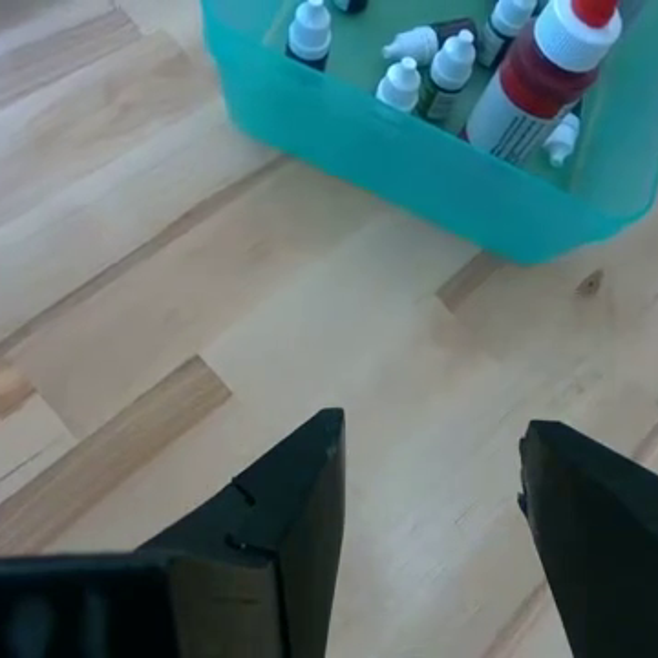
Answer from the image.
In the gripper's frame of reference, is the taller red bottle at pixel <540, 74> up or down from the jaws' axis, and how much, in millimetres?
Go 72 mm up.
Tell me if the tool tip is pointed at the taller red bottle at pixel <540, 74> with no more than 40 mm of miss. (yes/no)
no
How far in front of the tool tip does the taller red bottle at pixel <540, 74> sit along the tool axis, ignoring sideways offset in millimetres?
142 mm from the fingertips.
